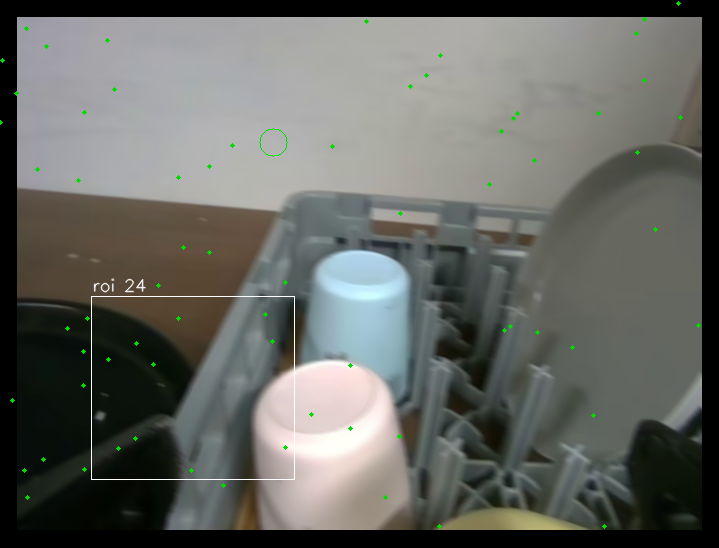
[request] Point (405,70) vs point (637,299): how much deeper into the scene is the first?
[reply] 28.1 centimetres
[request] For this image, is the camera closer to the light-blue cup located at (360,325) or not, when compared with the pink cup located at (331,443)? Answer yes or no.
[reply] No
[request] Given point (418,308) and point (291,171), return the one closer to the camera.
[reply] Point (418,308)
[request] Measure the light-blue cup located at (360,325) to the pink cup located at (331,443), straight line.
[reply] 9.6 centimetres
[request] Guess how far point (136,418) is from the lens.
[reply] 31.2 centimetres
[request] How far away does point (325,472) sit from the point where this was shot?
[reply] 17.2 centimetres
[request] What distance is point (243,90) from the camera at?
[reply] 55.4 centimetres
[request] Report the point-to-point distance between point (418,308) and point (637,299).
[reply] 16.3 centimetres
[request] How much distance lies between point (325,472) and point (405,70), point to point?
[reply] 46.5 centimetres
